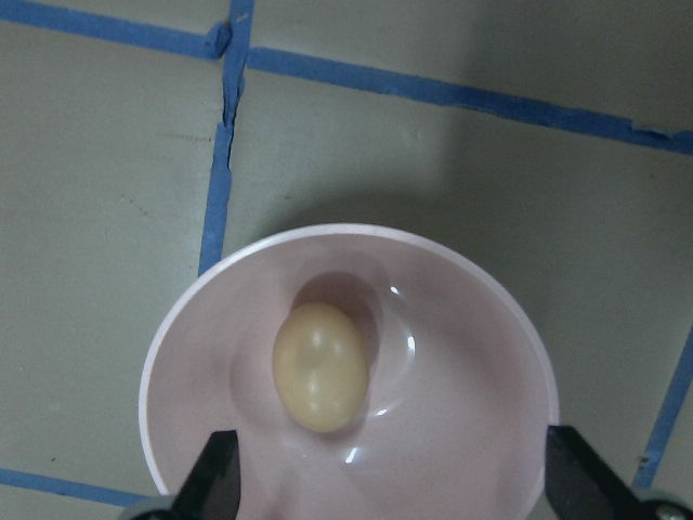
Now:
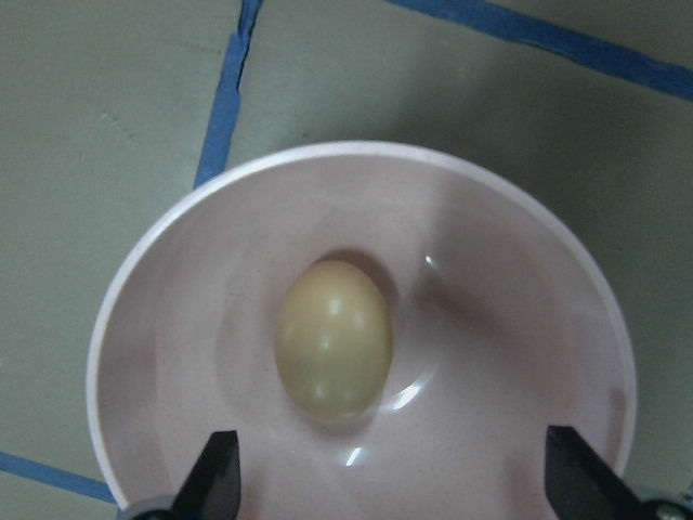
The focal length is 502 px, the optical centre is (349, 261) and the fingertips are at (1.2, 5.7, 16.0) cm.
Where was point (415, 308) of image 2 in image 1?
[387, 329]
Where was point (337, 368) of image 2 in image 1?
[325, 386]
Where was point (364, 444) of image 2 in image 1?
[359, 444]
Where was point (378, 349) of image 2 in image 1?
[356, 368]
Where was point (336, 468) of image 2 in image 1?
[341, 465]
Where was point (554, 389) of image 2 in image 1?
[505, 387]
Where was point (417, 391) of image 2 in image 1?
[397, 396]
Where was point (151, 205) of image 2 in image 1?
[168, 266]
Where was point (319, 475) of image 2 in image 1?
[329, 472]
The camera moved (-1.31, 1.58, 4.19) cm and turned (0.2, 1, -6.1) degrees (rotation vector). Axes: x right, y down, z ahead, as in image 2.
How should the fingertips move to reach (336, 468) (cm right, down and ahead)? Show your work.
In image 1: (341, 465)
Lens distortion: small
Without the rotation = (341, 465) rotated by (-0.2, -1, 6.1) degrees = (310, 465)
Shift in x = 310 - 336 = -26 px
Pixels from centre = 310 - 349 = -39 px
Depth = (focal length * move right - pixels from centre * move ahead) / shift = (502 * (-1.31) - (-39) * 4.19) / (-26) = (-657.62 - (-163.41)) / (-26) = -494.21 / (-26) = 19.0 cm
Right of the camera = (x - centre x) * depth / focal length = (336 - 349) * 19.0 / 502 = -0.5 cm
Down from the camera = (y - centre y) * depth / focal length = (468 - 261) * 19.0 / 502 = 7.8 cm
Offset = (right, down, depth) - fingertips = (-0.5, 7.8, 19.0) - (1.2, 5.7, 16.0) = (-1.7, 2.1, 3.0) cm
Would the fingertips close on that exact spot? no
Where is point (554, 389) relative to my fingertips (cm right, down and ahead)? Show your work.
In image 1: (505, 387)
Lens distortion: small
Without the rotation = (505, 387) rotated by (-0.2, -1, 6.1) degrees = (481, 404)
Shift in x = 481 - 554 = -73 px
Pixels from centre = 481 - 349 = 132 px
Depth = (focal length * move right - pixels from centre * move ahead) / shift = (502 * (-1.31) - 132 * 4.19) / (-73) = (-657.62 - 553.08) / (-73) = -1210.7 / (-73) = 16.6 cm
Right of the camera = (x - centre x) * depth / focal length = (554 - 349) * 16.6 / 502 = 6.8 cm
Down from the camera = (y - centre y) * depth / focal length = (389 - 261) * 16.6 / 502 = 4.2 cm
Offset = (right, down, depth) - fingertips = (6.8, 4.2, 16.6) - (1.2, 5.7, 16.0) = (5.6, -1.5, 0.6) cm
Would the fingertips close on that exact spot? no
